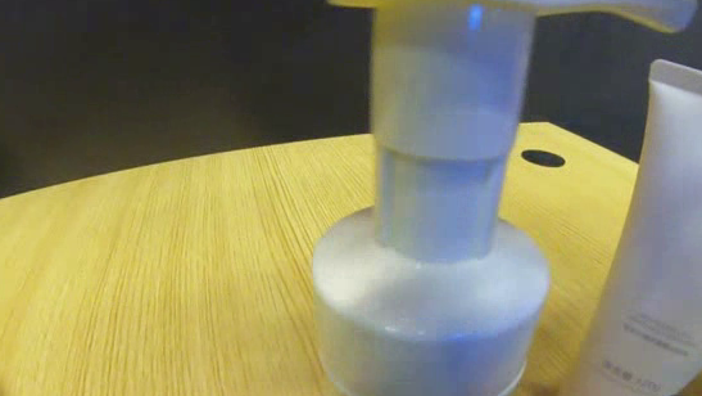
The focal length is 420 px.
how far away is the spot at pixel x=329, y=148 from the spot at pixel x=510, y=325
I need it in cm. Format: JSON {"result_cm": 43.0}
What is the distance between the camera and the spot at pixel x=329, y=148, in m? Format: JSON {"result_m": 0.483}
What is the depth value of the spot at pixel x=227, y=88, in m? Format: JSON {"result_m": 0.439}
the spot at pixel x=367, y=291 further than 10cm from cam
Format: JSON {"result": false}
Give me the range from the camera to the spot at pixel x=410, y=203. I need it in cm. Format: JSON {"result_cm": 7.0}
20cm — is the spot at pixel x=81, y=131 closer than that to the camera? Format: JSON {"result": false}
